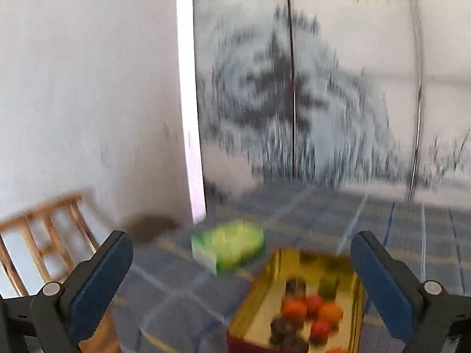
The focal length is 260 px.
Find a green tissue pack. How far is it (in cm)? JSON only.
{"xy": [232, 243], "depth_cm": 49.4}
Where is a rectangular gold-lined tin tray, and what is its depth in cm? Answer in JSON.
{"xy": [248, 332], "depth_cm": 32.5}
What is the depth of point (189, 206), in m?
1.396
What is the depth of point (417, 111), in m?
0.764
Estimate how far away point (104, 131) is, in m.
0.948
